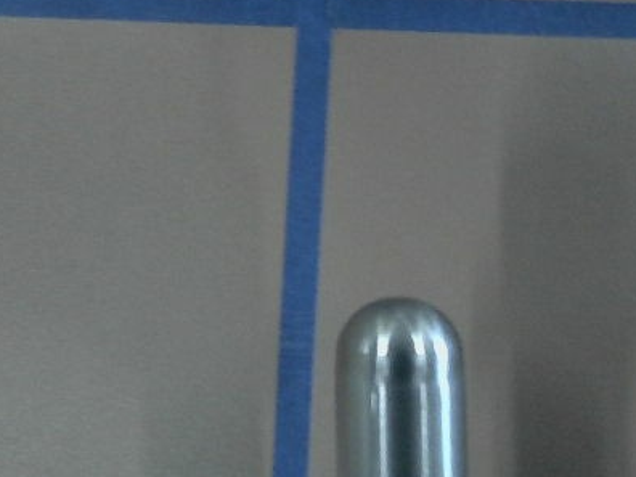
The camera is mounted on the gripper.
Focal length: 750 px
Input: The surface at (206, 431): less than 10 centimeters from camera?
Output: nope
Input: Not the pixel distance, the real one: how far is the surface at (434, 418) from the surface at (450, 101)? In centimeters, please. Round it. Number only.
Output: 9
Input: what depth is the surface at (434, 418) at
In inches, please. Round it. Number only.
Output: 6
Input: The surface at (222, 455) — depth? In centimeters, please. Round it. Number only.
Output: 22
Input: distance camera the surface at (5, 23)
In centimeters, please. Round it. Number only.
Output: 21
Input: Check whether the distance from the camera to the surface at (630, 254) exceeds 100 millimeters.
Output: yep
